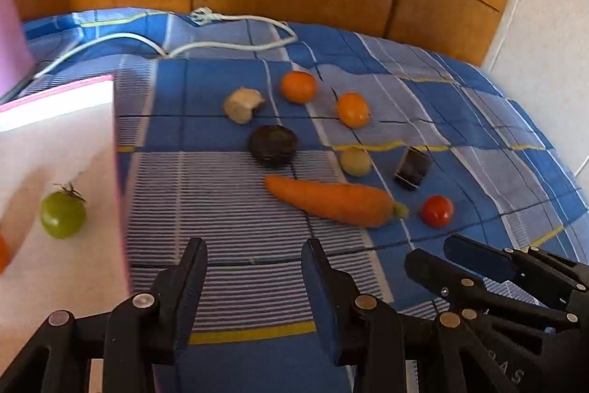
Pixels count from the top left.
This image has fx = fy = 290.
Operator: From what you can see, is the carrot too wide to fit between fingers opened to 4 cm?
[A] No [B] Yes
Robot: [A] No
Operator: To reach where the orange at (298,86) sits, must the carrot move closer to the camera or farther from the camera?
[A] closer [B] farther
Robot: [B] farther
Operator: For the orange at (298,86) to end up at the green tomato at (62,210), does it shift right or left?
[A] left [B] right
Robot: [A] left
